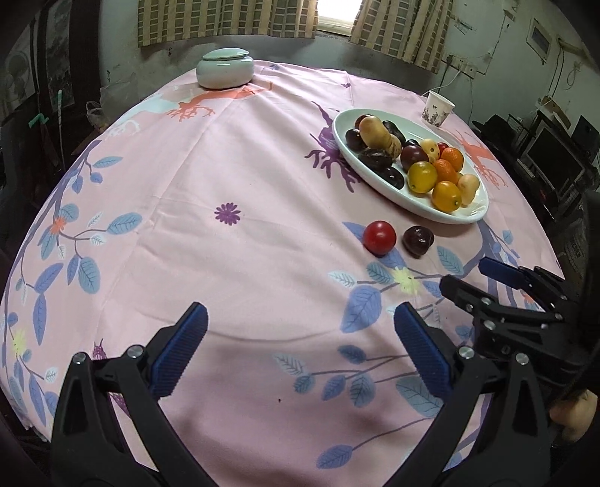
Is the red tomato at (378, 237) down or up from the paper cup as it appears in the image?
Down.

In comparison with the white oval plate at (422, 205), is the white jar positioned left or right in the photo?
Left.

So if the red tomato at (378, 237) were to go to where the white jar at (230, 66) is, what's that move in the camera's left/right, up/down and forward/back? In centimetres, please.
Left by 21.6 cm, up by 36.5 cm, forward by 18.7 cm.

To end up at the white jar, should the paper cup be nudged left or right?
Left.

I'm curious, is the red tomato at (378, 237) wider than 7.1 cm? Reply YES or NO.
NO.

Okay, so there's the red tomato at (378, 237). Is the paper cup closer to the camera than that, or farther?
Farther.

